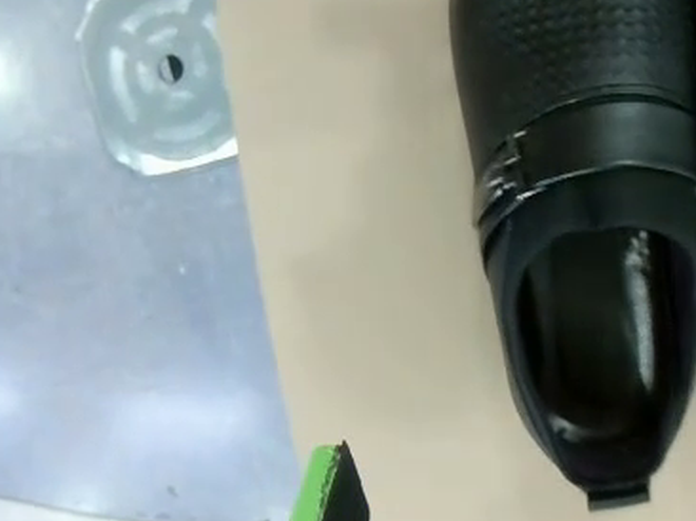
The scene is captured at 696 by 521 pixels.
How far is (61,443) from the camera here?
67.73 inches

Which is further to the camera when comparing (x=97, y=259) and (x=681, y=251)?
(x=97, y=259)

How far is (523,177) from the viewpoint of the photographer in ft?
0.669

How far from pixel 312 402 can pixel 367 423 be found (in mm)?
30

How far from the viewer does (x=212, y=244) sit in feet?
4.499

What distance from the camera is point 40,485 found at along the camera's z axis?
1.822m

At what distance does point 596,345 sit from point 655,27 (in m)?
0.105

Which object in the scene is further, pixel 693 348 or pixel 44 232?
pixel 44 232

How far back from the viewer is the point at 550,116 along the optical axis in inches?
7.89

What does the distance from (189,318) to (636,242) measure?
1.333m

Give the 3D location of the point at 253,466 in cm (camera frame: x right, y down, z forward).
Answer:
(-22.9, 48.3, 157.2)

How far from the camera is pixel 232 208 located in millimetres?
1331

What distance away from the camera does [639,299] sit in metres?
0.205

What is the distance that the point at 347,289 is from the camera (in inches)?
12.61

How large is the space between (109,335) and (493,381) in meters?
1.366

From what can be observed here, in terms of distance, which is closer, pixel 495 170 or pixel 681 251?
pixel 681 251

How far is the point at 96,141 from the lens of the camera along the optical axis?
135.0 centimetres

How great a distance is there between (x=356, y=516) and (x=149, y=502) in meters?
1.782

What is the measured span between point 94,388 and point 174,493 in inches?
13.33

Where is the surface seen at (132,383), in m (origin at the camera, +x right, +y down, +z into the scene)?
(-0.514, 0.287, 1.566)

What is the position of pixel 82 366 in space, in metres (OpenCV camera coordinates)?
(-0.650, 0.254, 1.590)

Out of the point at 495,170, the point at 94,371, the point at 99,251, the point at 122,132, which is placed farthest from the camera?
the point at 94,371

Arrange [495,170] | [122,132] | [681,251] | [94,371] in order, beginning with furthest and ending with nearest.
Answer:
[94,371] > [122,132] > [495,170] > [681,251]
